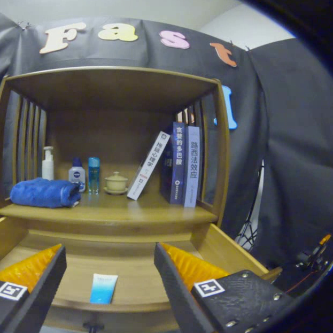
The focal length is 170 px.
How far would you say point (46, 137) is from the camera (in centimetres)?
56.0

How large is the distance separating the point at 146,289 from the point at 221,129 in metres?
0.443

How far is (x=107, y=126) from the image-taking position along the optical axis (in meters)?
0.653

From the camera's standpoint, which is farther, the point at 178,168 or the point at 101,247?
the point at 178,168

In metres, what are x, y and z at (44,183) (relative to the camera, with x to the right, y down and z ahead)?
(-0.318, 0.047, 0.376)

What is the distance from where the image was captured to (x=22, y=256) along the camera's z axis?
24.5cm

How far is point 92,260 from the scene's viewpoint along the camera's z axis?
1.107ft

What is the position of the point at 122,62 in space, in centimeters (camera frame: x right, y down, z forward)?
(-17.2, -64.0, 75.1)

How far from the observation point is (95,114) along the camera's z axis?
2.088ft

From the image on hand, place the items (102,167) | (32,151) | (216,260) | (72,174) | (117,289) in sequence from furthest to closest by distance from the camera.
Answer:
1. (102,167)
2. (72,174)
3. (32,151)
4. (216,260)
5. (117,289)

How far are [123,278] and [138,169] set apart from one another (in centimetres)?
43.9

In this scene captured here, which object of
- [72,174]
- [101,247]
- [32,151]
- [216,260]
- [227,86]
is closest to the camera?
[216,260]

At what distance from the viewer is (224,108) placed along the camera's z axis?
1.350 feet

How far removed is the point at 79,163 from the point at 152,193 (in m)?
0.293

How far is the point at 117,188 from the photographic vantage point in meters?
0.564

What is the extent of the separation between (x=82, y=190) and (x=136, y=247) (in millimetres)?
306

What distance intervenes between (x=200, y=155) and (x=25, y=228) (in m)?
0.563

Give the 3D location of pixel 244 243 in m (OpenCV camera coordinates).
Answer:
(0.715, 0.686, 1.238)

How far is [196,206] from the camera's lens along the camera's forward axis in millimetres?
492

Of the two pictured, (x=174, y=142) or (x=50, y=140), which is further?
(x=50, y=140)

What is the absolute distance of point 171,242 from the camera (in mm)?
471

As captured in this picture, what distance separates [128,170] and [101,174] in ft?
0.359

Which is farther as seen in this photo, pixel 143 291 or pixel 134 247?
pixel 134 247
